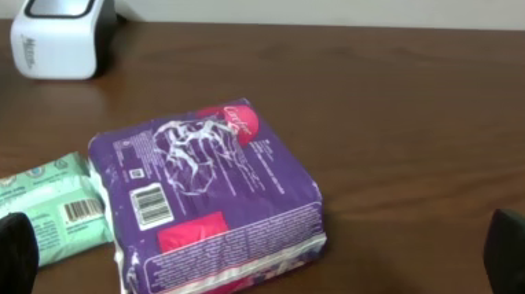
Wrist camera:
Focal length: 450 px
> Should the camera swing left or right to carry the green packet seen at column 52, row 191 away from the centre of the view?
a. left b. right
b. right
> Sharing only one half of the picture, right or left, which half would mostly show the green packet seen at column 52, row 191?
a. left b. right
a. left
